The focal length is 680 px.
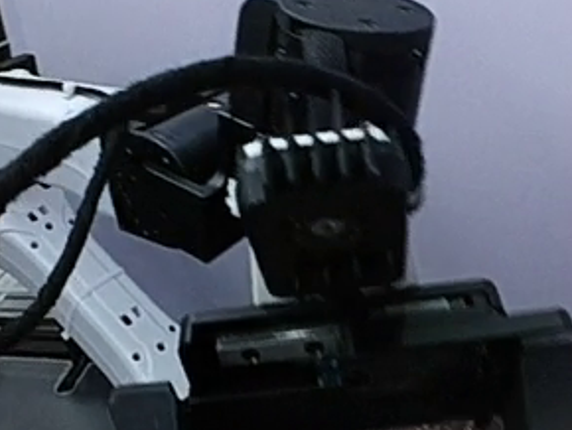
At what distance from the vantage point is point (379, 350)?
0.186 m

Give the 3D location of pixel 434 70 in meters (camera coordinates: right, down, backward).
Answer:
(0.113, -0.114, -0.510)

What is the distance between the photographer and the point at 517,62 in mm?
488

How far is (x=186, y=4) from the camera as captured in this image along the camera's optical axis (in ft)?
1.755

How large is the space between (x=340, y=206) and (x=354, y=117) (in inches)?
0.87

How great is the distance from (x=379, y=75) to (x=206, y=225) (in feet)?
0.343

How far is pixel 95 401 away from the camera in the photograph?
66.5 centimetres

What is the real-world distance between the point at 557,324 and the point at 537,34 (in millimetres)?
356

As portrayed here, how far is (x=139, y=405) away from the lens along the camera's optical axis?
18.2cm

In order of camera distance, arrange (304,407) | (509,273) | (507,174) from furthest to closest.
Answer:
(509,273) → (507,174) → (304,407)

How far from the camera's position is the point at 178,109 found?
30.7 centimetres

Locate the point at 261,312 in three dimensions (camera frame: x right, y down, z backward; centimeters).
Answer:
(-0.8, 3.0, -20.4)

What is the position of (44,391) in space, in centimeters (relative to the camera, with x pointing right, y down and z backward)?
(-26.8, 18.5, -69.3)

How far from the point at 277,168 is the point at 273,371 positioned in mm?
88

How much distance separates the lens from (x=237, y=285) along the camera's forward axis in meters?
0.644

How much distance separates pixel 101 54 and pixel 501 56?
0.336 metres

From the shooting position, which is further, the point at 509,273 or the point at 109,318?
the point at 509,273

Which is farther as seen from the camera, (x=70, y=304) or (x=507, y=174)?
(x=507, y=174)

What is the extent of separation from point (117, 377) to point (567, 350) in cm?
33.3

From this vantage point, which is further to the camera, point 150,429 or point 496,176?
point 496,176

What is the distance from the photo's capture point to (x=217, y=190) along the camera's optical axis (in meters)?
0.278

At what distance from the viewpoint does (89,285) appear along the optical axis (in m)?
0.445

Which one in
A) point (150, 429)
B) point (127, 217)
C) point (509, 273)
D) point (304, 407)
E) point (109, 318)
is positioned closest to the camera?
point (150, 429)
